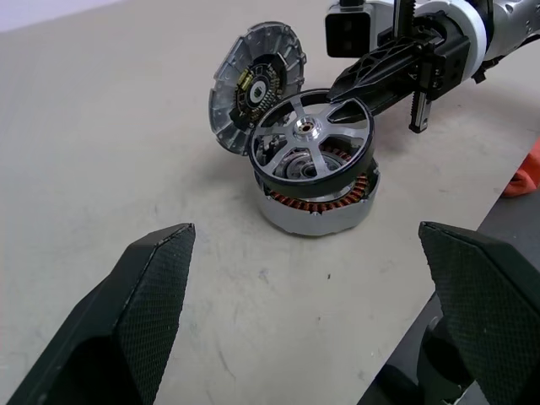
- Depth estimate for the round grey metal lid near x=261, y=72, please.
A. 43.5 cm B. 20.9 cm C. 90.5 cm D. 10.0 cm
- B
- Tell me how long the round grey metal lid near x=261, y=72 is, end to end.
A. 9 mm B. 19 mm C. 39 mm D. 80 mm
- D
